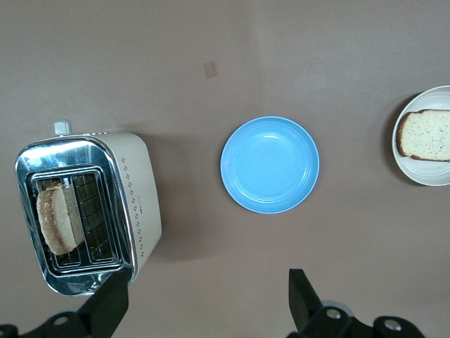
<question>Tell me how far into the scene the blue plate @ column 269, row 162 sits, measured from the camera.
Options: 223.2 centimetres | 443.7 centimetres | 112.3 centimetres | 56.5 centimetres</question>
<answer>56.5 centimetres</answer>
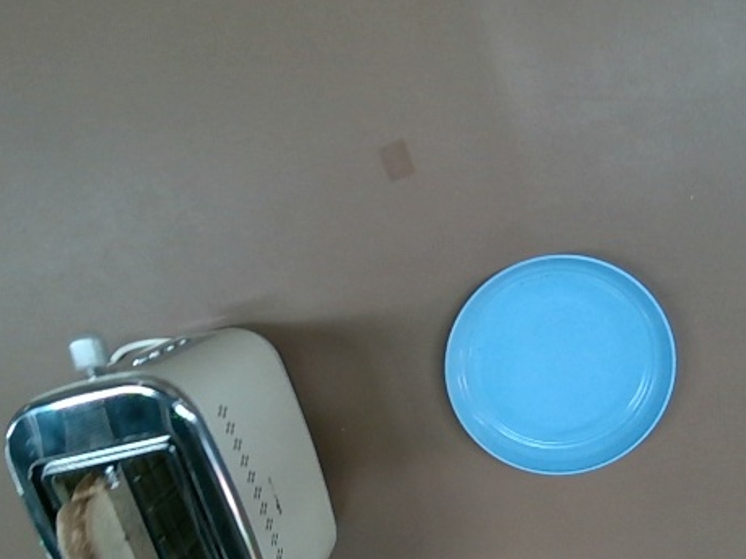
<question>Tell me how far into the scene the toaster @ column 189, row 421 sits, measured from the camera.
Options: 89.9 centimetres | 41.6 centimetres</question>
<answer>41.6 centimetres</answer>
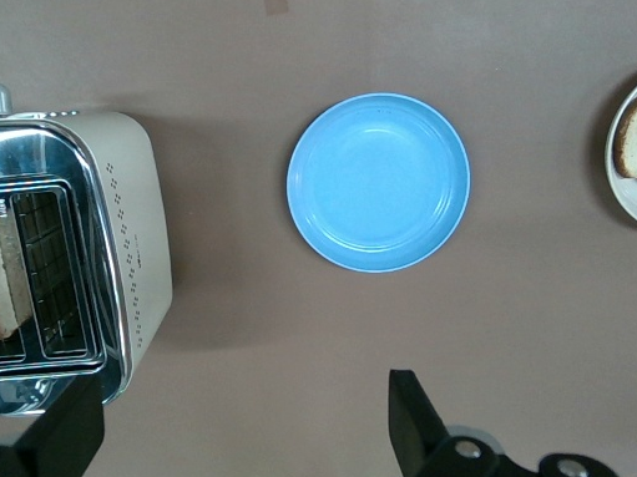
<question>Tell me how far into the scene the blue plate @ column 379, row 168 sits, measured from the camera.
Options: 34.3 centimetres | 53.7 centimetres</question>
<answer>53.7 centimetres</answer>
